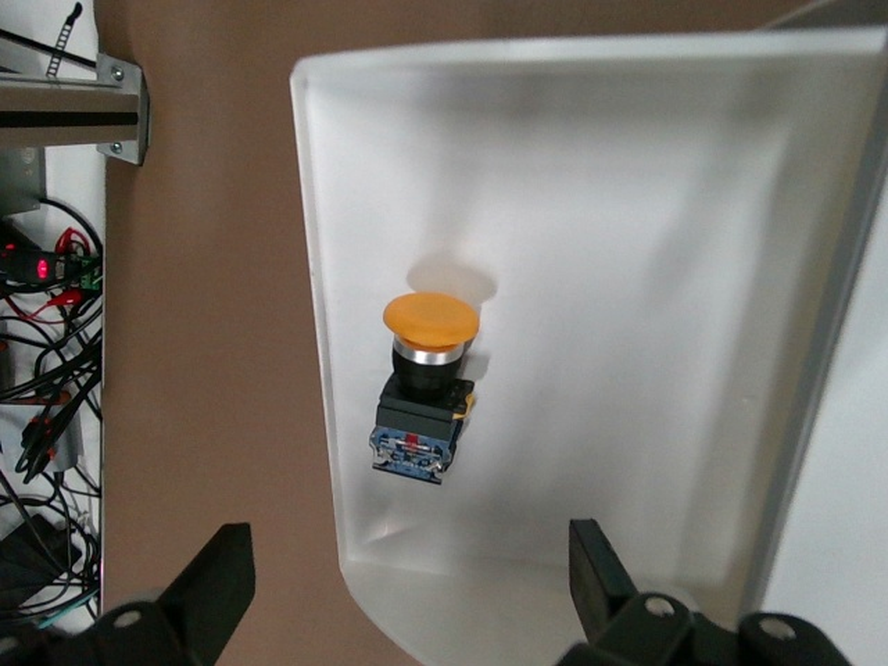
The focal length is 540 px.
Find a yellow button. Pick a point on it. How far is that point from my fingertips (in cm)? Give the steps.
Where the fingertips would meet: pixel (411, 530), depth ≈ 16.4 cm
Yellow button: pixel (433, 322), depth ≈ 22.0 cm
Ahead = object depth - fingertip depth = 22.0 - 16.4 = 5.6 cm
Right of the fingertips ≈ 0.5 cm
Down from the fingertips ≈ -6.5 cm
Straight-line distance = √(ahead² + right² + down²) = √(5.6² + 0.5² + (-6.5)²) = 8.6 cm
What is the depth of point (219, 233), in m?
0.438
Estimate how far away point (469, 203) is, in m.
0.217
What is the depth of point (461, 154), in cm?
21.0
